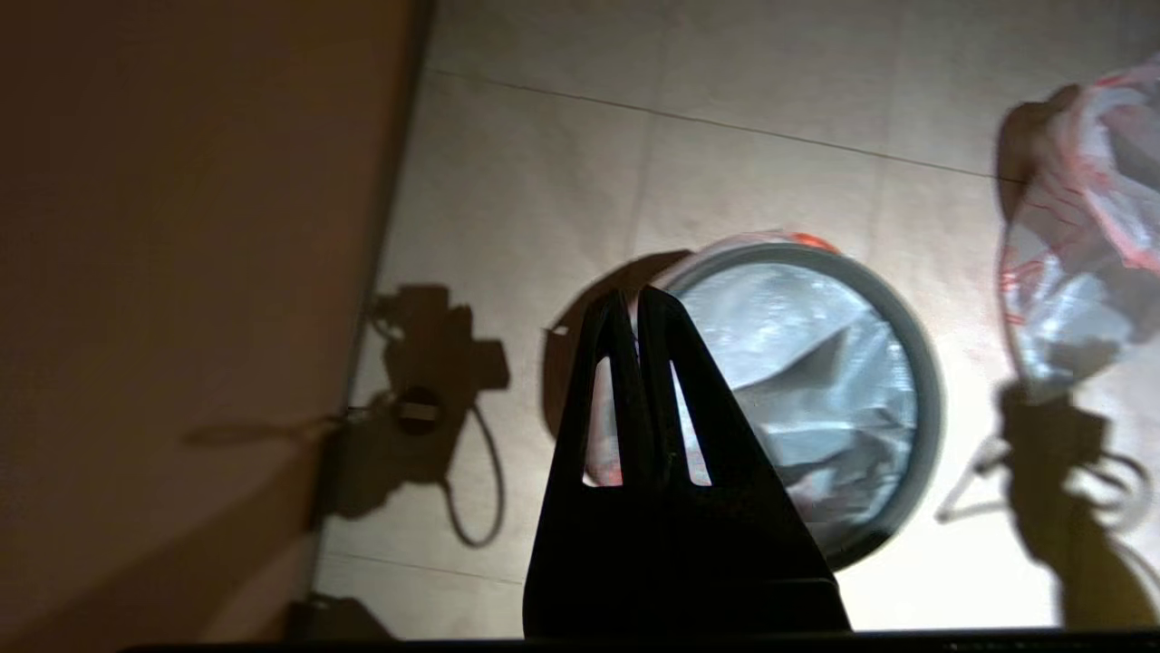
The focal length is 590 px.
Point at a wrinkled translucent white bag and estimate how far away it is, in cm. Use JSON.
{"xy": [1081, 255], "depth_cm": 68.0}
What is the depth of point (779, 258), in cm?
46.5
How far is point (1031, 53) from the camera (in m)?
0.80
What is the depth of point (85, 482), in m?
0.34
